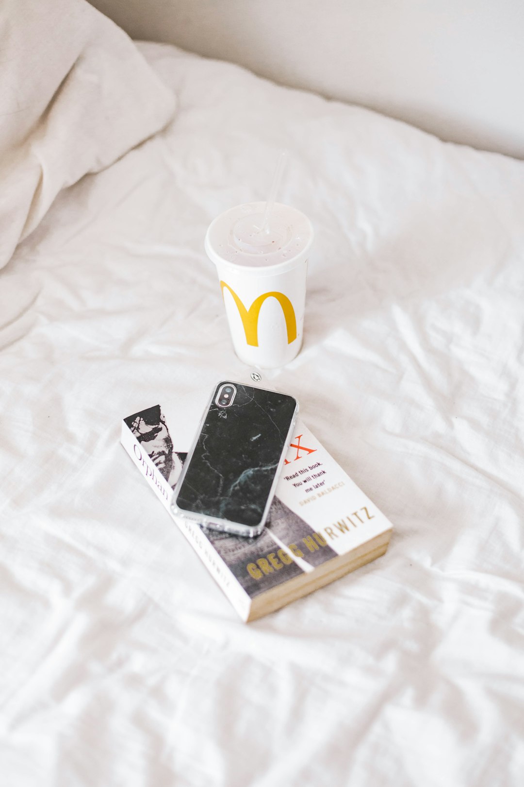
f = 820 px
[request] What's the span of the book cover along its longest direction, in cm?
[reply] 21.1
[request] Looking at this photo, what's the depth of the smartphone, in cm?
[reply] 66.7
[request] is the book cover over 20 centimetres wide
[reply] no
[request] Looking at this photo, what's the depth of the mcdonald's cup at pixel [262, 279], in cm?
[reply] 70.9
[request] What's the actual width across the white drinking straw, in cm?
[reply] 0.7
[request] Need depth of the clear plastic lid from the camera. [cm]
[reply] 71.9
[request] Need the clear plastic lid's length. [cm]
[reply] 9.4
